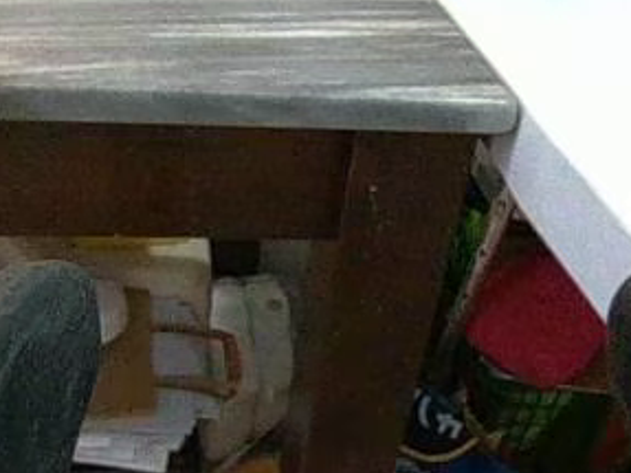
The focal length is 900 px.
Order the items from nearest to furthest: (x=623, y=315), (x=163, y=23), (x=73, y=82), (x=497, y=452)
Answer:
(x=623, y=315)
(x=73, y=82)
(x=163, y=23)
(x=497, y=452)

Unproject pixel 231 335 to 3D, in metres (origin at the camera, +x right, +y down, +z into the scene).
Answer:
(-0.087, 0.102, 0.923)

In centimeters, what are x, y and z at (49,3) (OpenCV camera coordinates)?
(-13.0, -11.4, 43.1)

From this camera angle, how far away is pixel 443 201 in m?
0.439

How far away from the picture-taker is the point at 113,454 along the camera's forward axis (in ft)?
2.652

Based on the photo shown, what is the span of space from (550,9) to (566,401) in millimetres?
519

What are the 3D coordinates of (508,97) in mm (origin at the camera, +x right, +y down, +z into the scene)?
(85, -61, 395)

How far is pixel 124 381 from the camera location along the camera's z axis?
33.50 inches

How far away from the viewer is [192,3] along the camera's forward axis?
455 millimetres

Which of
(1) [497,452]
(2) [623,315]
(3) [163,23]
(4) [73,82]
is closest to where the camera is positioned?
(2) [623,315]

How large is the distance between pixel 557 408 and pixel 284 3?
61.5 centimetres

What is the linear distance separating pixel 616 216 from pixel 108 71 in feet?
0.688

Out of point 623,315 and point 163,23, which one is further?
point 163,23

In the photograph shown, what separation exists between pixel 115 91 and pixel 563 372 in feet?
2.235

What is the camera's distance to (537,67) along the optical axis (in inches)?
17.42

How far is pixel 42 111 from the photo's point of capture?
361mm

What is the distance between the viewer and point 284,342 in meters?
1.055

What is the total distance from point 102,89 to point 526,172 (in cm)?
18.3

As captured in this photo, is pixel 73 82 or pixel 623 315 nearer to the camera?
pixel 623 315

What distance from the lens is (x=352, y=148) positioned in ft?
1.356

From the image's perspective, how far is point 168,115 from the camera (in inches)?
14.59

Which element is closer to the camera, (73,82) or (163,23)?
(73,82)

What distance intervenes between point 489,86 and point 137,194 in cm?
16.9
